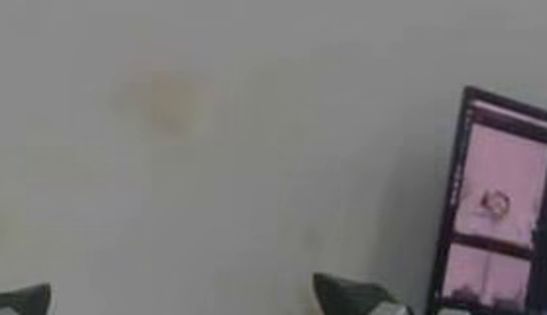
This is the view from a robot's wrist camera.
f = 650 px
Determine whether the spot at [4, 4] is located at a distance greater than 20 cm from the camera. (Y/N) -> Y.
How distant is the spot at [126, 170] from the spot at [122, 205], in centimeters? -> 3.6
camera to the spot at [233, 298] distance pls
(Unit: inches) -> 27.9
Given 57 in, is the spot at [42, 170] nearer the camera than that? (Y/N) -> Y.
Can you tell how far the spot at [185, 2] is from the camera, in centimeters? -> 66.9
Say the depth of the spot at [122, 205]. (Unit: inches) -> 25.8
